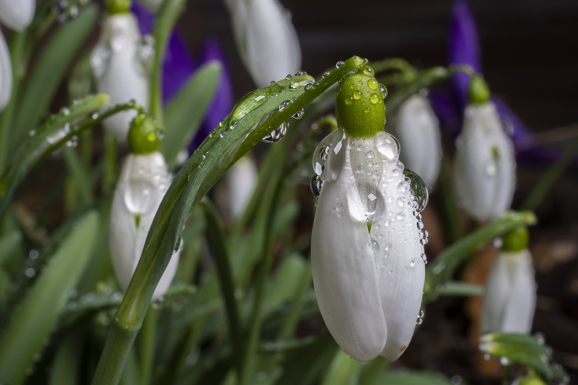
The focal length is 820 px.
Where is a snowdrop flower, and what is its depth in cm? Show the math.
Position in the image: (366, 229)
Edges: (355, 74), (375, 355)
Apparent size = sqrt((375 - 355)**2 + (355 - 74)**2) = 282 px
Real size ~ 2.3 cm
Distance from the camera = focal length * real size / apparent size = 820 * 2.3 / 282 = 6.7 cm
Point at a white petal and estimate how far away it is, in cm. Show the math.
Position in the image: (345, 273)
Edges: (330, 153), (361, 359)
Apparent size = sqrt((361 - 330)**2 + (359 - 153)**2) = 208 px
Real size ~ 1.7 cm
Distance from the camera = focal length * real size / apparent size = 820 * 1.7 / 208 = 6.7 cm
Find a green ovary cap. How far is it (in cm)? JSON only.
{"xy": [360, 104], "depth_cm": 6.6}
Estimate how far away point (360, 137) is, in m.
0.067
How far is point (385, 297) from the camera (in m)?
0.066
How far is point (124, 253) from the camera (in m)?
0.081
